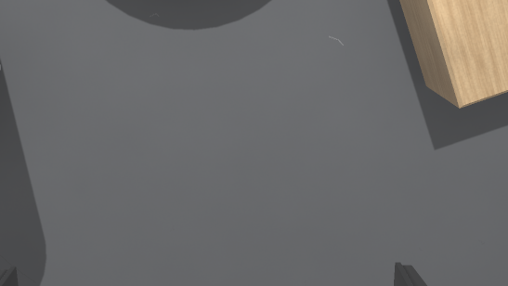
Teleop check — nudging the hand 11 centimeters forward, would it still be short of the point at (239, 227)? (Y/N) N
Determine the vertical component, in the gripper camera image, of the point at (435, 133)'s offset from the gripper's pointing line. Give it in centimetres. The up/down offset of the point at (435, 133) from the tool axis, in the tool frame, is 1.6 centimeters up.
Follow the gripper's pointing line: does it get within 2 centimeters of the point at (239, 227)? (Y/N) N
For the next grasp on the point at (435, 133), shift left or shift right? With the gripper as reference, the point at (435, 133) sits to the right.
